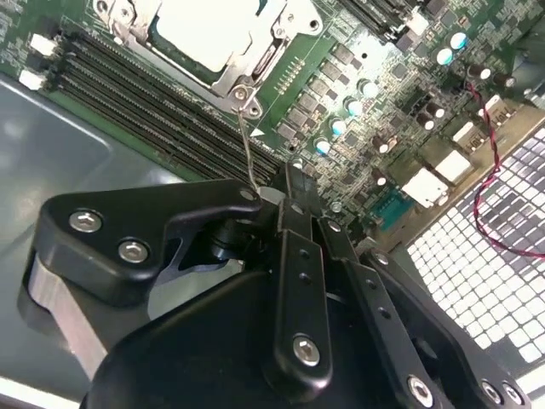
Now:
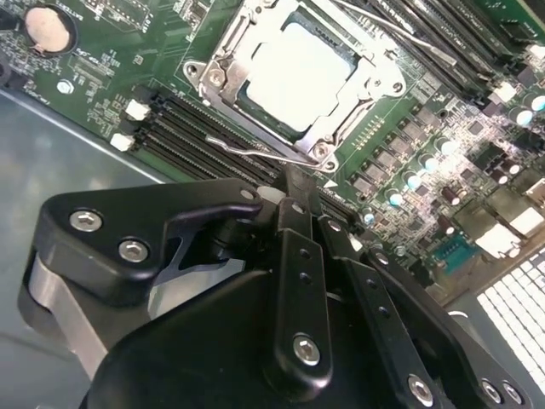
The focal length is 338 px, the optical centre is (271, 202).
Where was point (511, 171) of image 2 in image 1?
[436, 115]
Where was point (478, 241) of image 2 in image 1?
[404, 188]
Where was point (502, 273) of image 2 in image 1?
[431, 222]
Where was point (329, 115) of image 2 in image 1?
[244, 54]
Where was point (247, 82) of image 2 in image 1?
[156, 17]
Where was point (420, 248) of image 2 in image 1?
[357, 204]
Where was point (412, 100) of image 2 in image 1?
[331, 40]
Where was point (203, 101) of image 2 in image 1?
[115, 39]
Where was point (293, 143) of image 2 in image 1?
[211, 86]
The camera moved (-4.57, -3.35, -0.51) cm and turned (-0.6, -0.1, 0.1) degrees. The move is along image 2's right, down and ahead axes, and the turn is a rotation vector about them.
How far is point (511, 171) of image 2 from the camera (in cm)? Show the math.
In image 1: (436, 115)
Lens distortion: small
Without the rotation = (436, 115) rotated by (0.6, 0.1, -0.1) degrees = (437, 111)
Shift in x = 437 - 511 = -74 px
Pixels from centre = 437 - 271 = 166 px
Depth = (focal length * move right - pixels from centre * move ahead) / shift = (338 * (-4.57) - 166 * (-0.51)) / (-74) = (-1544.66 - (-84.66)) / (-74) = -1460 / (-74) = 19.7 cm
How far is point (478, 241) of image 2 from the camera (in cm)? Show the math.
In image 1: (404, 188)
Lens distortion: small
Without the rotation = (404, 188) rotated by (0.6, 0.1, -0.1) degrees = (405, 184)
Shift in x = 405 - 478 = -73 px
Pixels from centre = 405 - 271 = 134 px
Depth = (focal length * move right - pixels from centre * move ahead) / shift = (338 * (-4.57) - 134 * (-0.51)) / (-73) = (-1544.66 - (-68.34)) / (-73) = -1476.32 / (-73) = 20.2 cm
